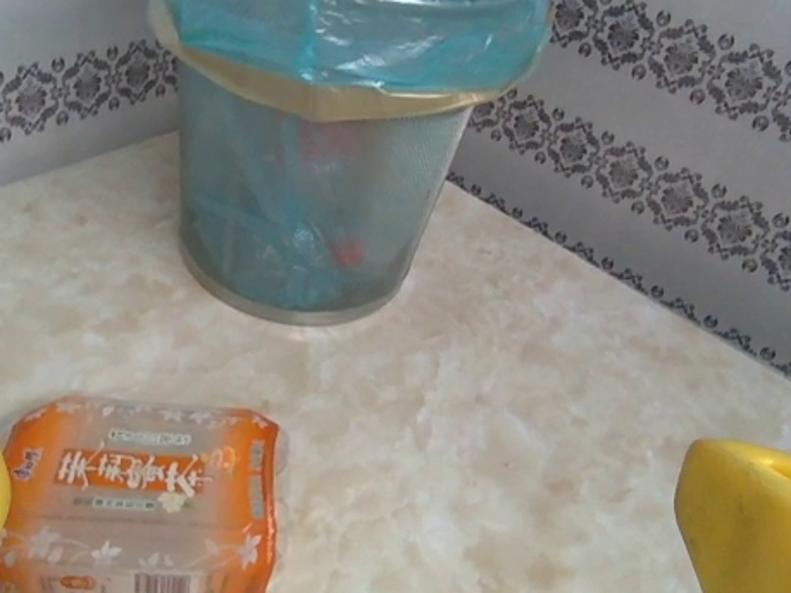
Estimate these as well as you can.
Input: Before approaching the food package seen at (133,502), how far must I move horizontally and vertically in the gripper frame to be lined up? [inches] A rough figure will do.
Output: 4in to the left, then 8in down
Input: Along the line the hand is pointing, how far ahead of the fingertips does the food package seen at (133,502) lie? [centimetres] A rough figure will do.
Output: 17cm
